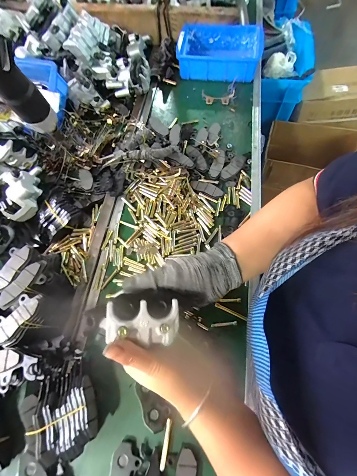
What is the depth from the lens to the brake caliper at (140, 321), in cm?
23.7
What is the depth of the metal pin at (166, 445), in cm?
31.3
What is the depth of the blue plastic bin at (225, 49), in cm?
60.7
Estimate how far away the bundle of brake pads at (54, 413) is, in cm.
31.5
